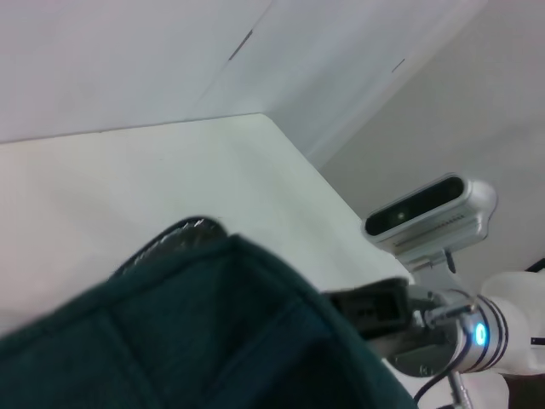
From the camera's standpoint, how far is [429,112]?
1.612m

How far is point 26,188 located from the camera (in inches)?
17.08

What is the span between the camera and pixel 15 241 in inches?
15.56

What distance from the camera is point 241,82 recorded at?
2.256 ft

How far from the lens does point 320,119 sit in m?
1.192

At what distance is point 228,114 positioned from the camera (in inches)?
29.67

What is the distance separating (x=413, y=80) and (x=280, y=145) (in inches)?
37.19

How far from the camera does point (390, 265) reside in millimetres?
798

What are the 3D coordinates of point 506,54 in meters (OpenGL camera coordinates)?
(0.684, 0.438, -1.500)

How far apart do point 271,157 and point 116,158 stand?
0.943ft

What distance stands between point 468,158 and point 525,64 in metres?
0.303

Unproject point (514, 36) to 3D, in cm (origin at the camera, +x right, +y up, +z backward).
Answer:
(69.9, 48.3, -148.0)

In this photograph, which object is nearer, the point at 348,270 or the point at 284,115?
the point at 348,270

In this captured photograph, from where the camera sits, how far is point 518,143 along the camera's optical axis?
1.542 m

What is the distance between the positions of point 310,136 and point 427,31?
0.357m

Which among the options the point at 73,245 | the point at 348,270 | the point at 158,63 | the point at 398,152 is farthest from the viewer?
the point at 398,152

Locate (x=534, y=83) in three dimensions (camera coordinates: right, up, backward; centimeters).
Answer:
(76.0, 35.0, -149.1)

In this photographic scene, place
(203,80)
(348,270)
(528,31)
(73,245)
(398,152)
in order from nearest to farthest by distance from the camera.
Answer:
(73,245)
(203,80)
(348,270)
(528,31)
(398,152)

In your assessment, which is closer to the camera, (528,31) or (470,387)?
(470,387)

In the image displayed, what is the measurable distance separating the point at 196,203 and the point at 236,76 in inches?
7.27

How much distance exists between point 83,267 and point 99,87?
16.4 centimetres

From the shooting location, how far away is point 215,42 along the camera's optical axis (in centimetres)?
54.8

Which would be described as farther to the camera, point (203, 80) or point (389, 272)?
point (389, 272)
